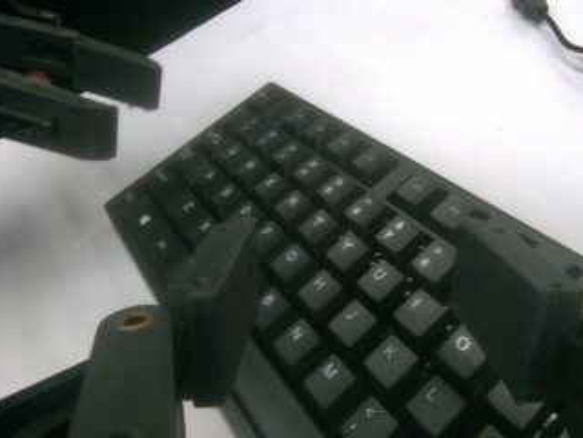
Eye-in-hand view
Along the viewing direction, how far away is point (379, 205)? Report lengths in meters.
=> Roughly 0.166 m.
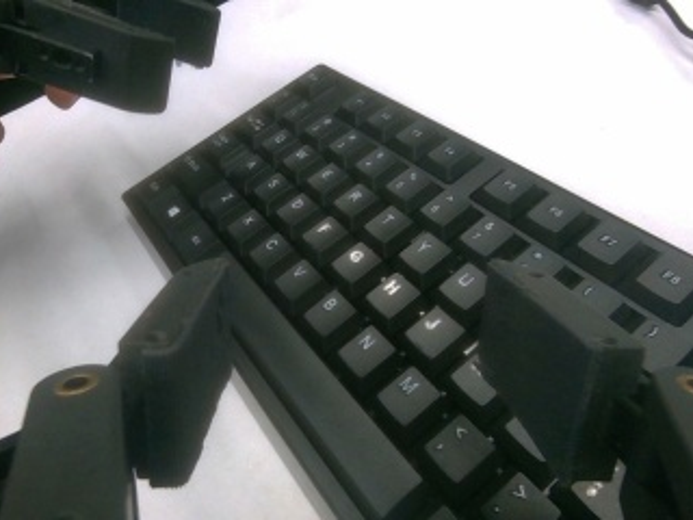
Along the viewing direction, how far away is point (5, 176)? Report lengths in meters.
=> Roughly 0.277 m.
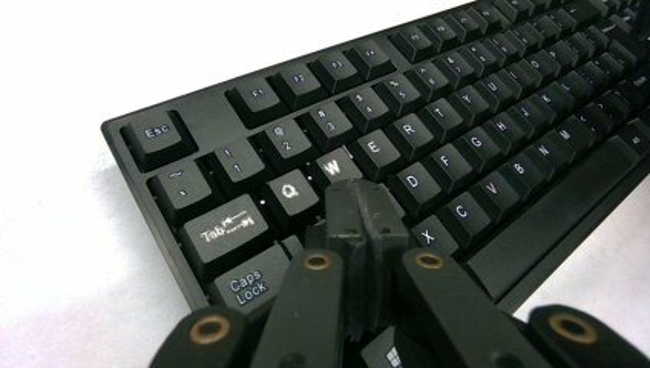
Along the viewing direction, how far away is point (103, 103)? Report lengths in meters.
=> Roughly 0.135 m.
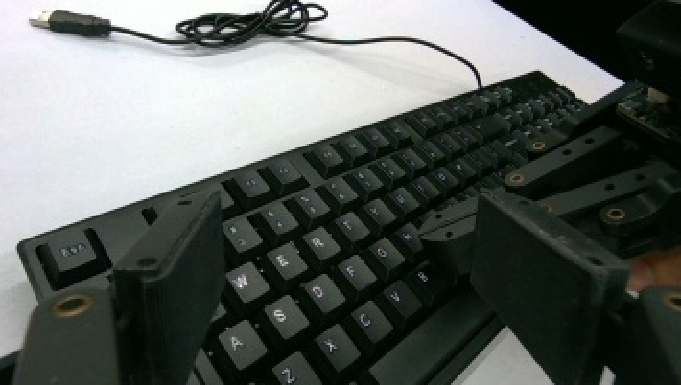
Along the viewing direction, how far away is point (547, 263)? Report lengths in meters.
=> Roughly 0.080 m.
